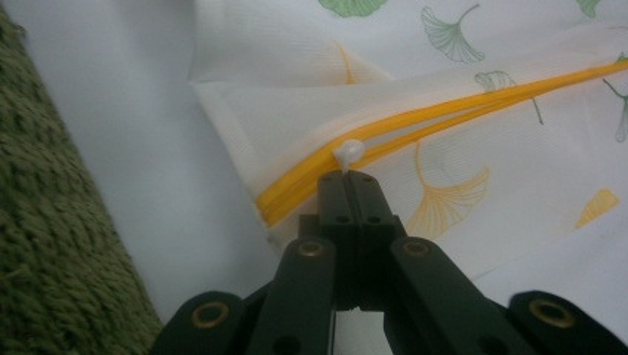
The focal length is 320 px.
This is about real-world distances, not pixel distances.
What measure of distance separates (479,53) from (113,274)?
0.268 m

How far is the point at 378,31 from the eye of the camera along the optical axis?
21.4 cm

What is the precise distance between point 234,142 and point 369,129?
6.7 centimetres

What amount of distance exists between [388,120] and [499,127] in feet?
0.305

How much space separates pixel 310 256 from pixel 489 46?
0.821 feet

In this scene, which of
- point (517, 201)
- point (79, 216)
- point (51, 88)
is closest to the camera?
point (79, 216)

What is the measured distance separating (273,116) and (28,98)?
3.90 inches

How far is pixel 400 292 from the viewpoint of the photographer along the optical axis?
0.216ft

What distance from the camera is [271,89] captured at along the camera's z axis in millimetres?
165

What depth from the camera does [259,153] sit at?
14.6cm

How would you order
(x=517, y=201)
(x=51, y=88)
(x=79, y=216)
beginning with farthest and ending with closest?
(x=517, y=201)
(x=51, y=88)
(x=79, y=216)

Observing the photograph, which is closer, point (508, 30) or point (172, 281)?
point (172, 281)

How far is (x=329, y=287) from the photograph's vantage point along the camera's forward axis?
0.061 meters

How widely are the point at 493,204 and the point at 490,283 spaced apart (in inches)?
2.10

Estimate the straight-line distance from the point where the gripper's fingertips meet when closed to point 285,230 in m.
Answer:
0.033

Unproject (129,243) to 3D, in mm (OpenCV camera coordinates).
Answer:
(-88, 31, 153)

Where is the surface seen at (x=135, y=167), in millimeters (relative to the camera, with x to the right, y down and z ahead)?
(-88, -5, 157)

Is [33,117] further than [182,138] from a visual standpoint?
No

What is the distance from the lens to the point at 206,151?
0.167 meters

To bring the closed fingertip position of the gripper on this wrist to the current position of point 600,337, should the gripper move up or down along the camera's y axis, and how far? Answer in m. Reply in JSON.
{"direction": "down", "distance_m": 0.018}

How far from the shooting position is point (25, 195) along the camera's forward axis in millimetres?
100

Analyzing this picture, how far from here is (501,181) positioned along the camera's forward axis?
209 mm

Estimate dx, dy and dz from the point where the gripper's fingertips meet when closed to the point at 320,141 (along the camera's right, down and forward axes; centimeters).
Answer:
(-0.7, -2.4, 3.5)

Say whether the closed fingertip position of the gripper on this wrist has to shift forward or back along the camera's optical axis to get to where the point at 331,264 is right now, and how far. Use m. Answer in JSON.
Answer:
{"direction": "back", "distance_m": 0.045}

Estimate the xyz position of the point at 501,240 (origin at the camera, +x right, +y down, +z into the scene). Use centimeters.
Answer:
(12.2, 4.1, 20.9)

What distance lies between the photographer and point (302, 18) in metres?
0.184
